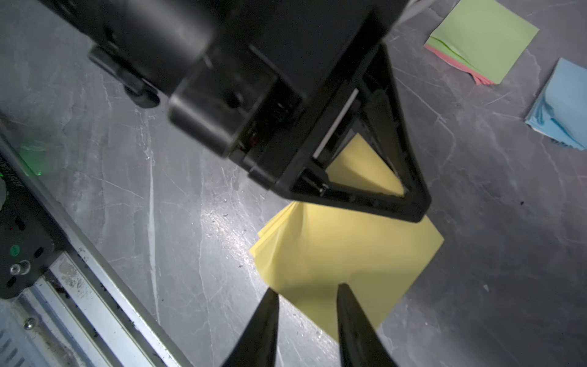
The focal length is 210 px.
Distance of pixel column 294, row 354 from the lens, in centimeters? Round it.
19 cm.
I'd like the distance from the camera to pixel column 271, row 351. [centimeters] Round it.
8 cm.
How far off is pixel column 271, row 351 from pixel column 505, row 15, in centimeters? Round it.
33 cm.
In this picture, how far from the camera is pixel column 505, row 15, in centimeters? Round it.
20 cm.
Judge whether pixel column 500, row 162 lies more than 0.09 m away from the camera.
Yes.
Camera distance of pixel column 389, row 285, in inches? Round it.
4 in.
